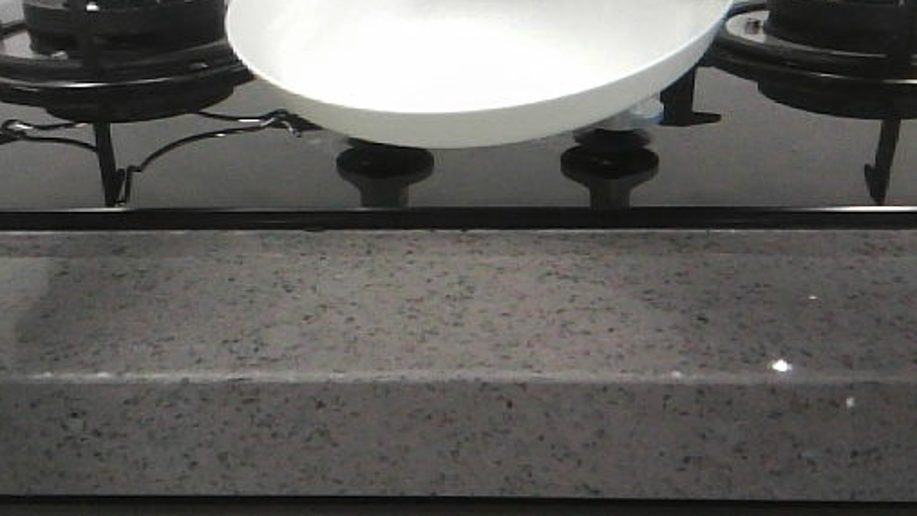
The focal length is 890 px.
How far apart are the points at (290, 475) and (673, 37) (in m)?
0.196
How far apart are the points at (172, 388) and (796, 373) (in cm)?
16.3
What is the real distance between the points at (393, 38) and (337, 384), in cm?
14.7
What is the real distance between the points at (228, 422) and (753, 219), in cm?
18.6
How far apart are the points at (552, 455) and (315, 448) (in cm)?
6.4
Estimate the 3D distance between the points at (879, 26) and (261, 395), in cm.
38.7
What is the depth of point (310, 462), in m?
0.242
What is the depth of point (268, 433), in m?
0.239
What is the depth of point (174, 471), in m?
0.244
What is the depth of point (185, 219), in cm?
31.2
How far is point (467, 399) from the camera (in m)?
0.233
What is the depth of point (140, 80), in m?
0.457
